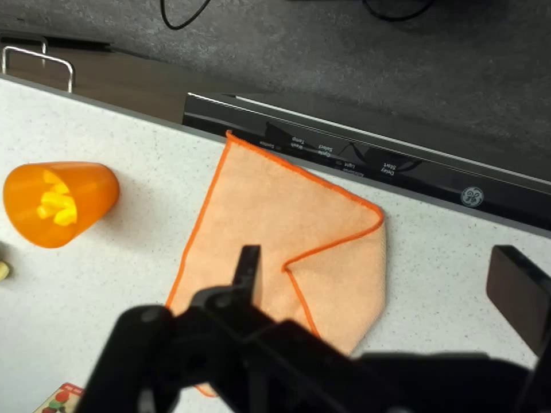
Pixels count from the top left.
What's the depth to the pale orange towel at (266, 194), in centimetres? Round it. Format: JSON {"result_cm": 40}
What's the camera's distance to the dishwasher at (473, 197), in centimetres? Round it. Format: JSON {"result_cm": 40}
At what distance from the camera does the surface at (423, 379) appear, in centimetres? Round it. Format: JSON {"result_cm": 9}
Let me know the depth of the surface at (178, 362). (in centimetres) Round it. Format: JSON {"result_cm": 11}
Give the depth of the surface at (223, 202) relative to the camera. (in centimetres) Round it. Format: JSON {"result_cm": 42}
